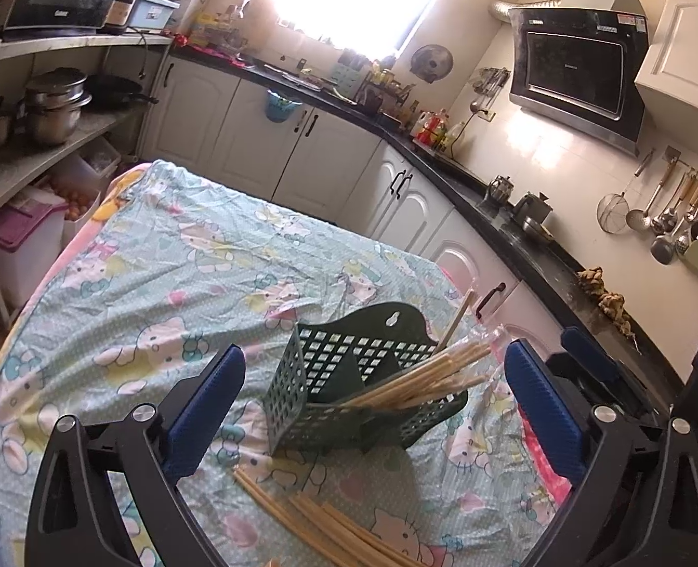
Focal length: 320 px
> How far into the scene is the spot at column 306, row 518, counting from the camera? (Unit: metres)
0.234
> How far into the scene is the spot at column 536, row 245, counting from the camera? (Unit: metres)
0.976
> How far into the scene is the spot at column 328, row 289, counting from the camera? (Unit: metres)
0.526
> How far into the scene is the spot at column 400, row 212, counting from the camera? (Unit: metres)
1.297
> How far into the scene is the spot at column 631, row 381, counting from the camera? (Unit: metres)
0.156
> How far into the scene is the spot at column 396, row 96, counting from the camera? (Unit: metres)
1.827
